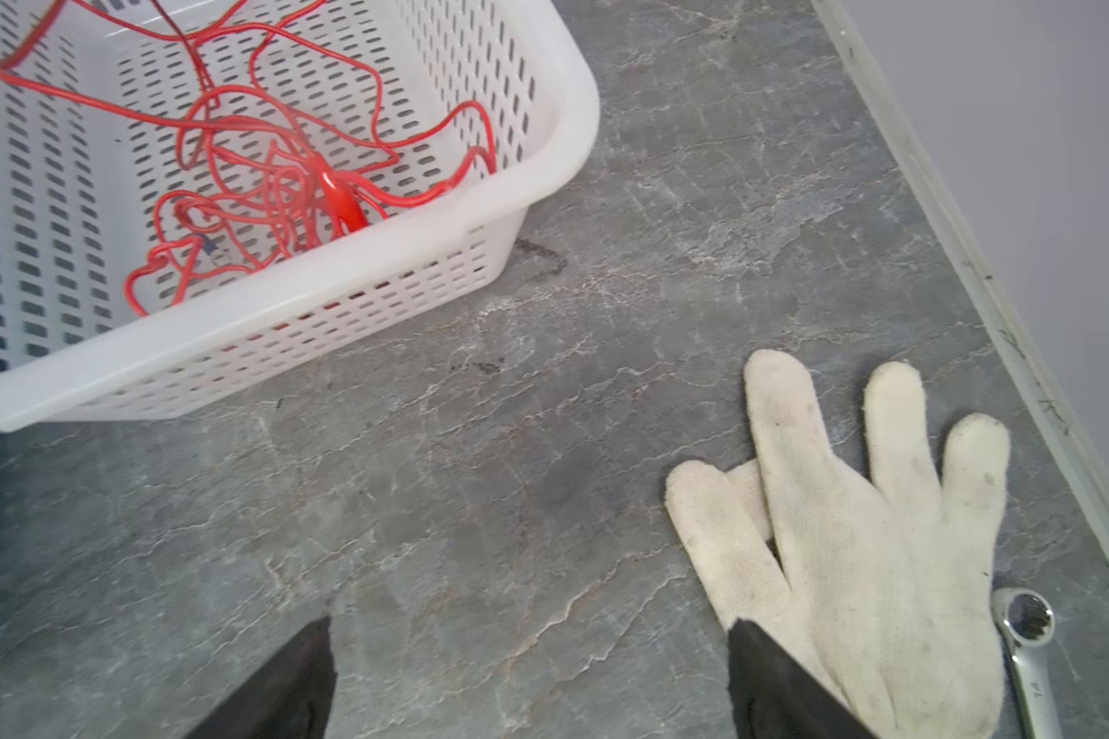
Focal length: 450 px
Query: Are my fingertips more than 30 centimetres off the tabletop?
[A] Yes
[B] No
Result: [B] No
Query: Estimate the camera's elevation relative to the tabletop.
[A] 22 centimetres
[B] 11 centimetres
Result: [A] 22 centimetres
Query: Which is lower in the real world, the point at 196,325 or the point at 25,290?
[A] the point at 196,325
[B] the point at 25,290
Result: [B] the point at 25,290
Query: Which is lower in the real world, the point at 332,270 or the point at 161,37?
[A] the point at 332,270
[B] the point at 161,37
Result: [B] the point at 161,37
